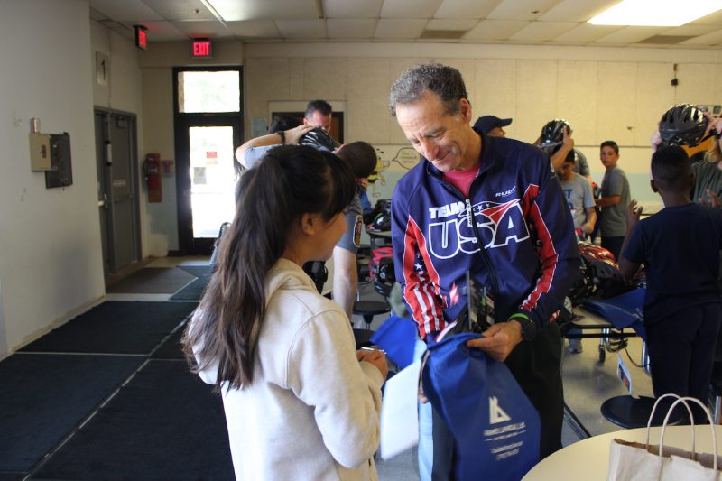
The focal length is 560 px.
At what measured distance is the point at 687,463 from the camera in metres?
0.89

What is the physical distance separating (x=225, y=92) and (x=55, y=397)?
592 centimetres

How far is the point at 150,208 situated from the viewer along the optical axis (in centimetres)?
859

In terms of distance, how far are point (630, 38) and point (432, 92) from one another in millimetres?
8083

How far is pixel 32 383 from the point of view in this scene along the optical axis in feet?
12.4

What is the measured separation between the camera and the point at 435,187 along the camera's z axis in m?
1.69

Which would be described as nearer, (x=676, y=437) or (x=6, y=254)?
(x=676, y=437)

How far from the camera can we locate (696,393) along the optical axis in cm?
249

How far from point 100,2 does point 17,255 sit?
10.5 ft

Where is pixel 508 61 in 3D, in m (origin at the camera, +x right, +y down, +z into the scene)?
(2.29, -2.77, 8.66)

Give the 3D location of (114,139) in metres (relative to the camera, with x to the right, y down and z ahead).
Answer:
(-3.35, -1.37, 7.58)

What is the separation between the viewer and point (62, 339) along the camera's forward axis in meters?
4.67

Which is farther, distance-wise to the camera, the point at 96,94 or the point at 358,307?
the point at 96,94

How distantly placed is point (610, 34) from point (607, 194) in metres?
3.44

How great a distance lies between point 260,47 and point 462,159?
7580 millimetres

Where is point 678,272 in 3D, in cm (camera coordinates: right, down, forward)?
(139, 14, 246)

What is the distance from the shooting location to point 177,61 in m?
8.28

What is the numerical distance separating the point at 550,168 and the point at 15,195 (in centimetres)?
435

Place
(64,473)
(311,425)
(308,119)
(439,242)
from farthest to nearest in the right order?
1. (308,119)
2. (64,473)
3. (439,242)
4. (311,425)

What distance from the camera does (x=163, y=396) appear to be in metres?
3.61

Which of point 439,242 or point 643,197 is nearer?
point 439,242

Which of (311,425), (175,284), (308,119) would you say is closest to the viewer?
(311,425)

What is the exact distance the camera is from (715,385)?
257 cm
